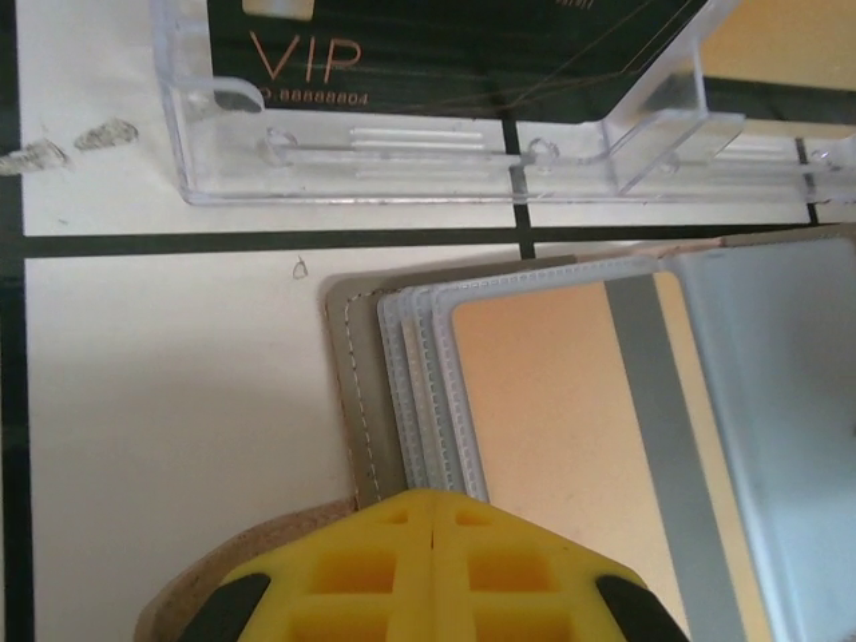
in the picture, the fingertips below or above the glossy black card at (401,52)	Below.
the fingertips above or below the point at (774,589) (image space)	Above.
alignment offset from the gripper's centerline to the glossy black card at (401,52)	Left by 0.6 centimetres, then up by 7.4 centimetres.
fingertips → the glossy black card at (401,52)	8.5 centimetres.
